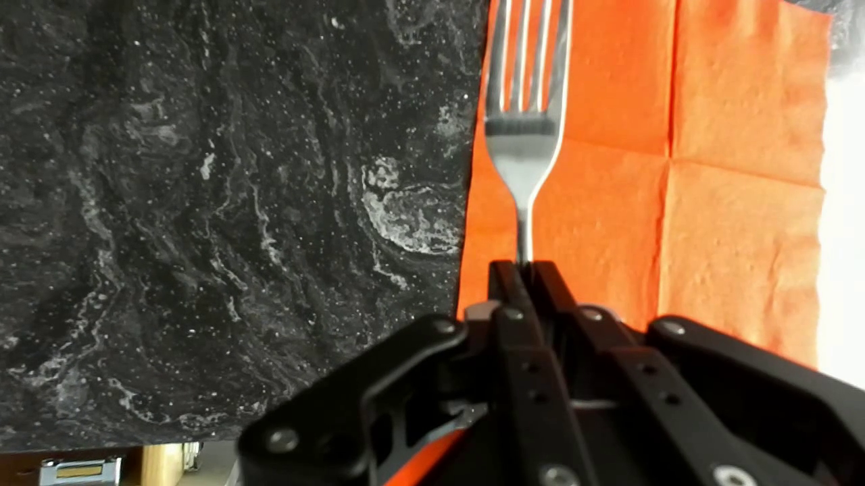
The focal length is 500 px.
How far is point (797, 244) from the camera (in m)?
0.322
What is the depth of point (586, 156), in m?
0.286
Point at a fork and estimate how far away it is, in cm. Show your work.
Location: (524, 132)
Edges: (484, 127), (562, 133)
Span in pixels = sqrt((562 - 484)^2 + (133 - 127)^2) = 78 px
True span ≈ 2.7 cm
Depth = focal length * true span / span in pixels = 500 * 2.7 / 78 = 17.3 cm
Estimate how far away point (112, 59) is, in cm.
23.2
